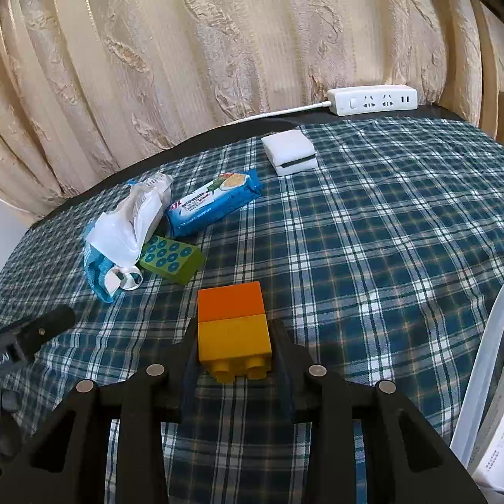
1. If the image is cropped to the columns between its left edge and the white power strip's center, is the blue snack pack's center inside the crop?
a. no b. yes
b. yes
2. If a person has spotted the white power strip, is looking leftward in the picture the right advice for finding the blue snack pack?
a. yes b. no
a. yes
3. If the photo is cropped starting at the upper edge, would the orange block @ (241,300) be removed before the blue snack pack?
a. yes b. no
b. no
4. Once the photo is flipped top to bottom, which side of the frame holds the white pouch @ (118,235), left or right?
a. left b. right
a. left
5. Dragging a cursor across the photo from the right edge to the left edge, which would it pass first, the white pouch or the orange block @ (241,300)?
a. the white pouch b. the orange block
b. the orange block
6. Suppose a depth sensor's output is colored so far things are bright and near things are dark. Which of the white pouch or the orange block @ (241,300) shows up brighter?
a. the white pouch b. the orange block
a. the white pouch
